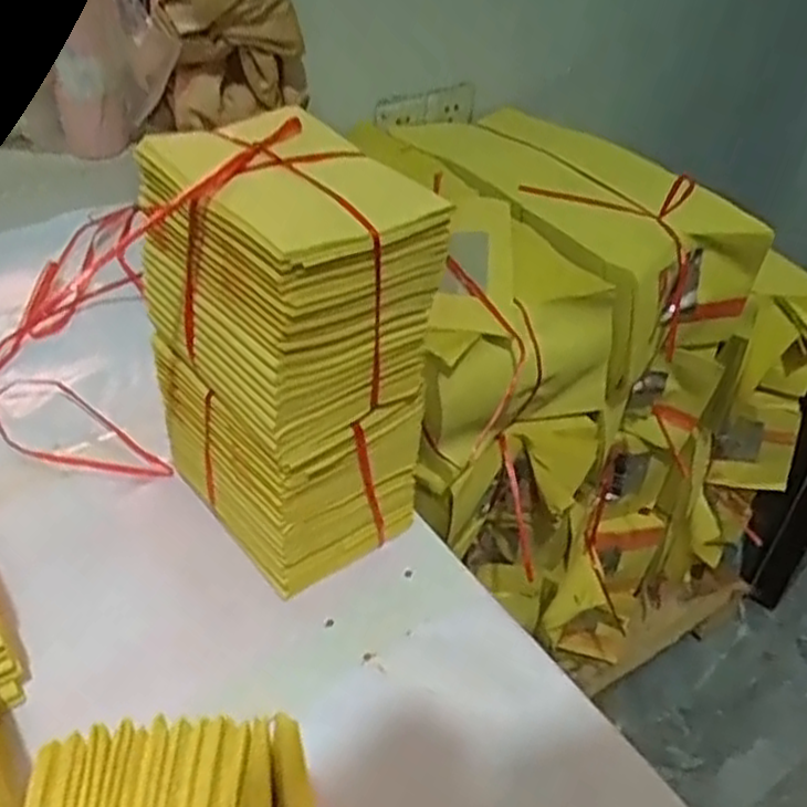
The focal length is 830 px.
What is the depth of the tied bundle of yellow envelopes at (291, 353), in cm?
55.9
